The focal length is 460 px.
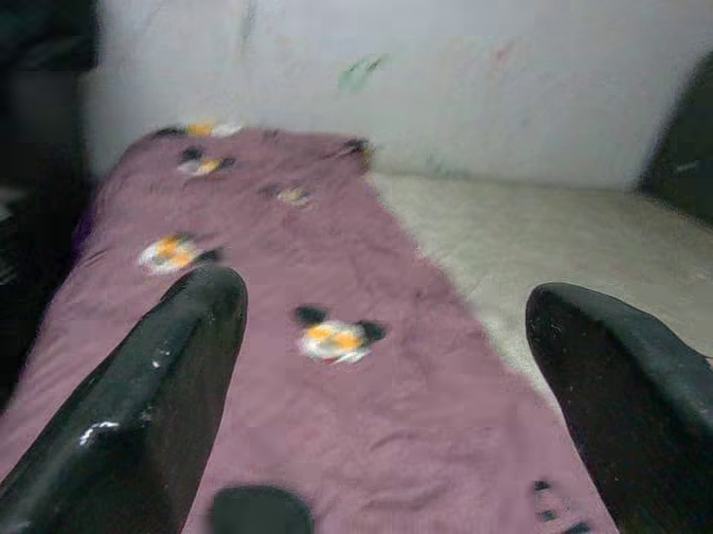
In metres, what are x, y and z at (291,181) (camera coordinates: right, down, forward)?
(-0.167, -0.206, 1.108)

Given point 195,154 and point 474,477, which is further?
point 195,154

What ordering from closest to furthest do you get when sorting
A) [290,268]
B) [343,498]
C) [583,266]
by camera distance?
[343,498] < [290,268] < [583,266]

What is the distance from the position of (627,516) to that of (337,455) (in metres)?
0.46

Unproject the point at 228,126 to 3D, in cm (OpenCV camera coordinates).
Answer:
(-35.6, -38.1, 123.6)

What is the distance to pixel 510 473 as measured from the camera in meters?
0.50

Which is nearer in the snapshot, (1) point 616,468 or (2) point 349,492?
(1) point 616,468

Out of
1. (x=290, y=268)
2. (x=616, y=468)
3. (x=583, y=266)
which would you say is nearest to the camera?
(x=616, y=468)

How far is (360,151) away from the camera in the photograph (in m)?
1.31

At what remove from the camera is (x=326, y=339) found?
66.0 cm

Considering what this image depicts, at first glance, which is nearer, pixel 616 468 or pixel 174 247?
pixel 616 468

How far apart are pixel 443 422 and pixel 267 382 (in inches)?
8.76

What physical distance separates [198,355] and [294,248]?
2.602 ft

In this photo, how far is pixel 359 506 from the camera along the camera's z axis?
1.454ft

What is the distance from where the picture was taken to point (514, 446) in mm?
531

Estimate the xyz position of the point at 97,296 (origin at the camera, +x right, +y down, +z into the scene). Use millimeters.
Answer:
(-388, 45, 672)

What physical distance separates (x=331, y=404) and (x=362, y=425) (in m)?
0.05

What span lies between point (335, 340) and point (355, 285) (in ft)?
0.49

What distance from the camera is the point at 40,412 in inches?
19.33

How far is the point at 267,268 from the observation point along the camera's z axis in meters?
0.79

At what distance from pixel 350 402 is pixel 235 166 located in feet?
2.43

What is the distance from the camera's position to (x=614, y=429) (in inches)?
2.80

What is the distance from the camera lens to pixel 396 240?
95.1 centimetres
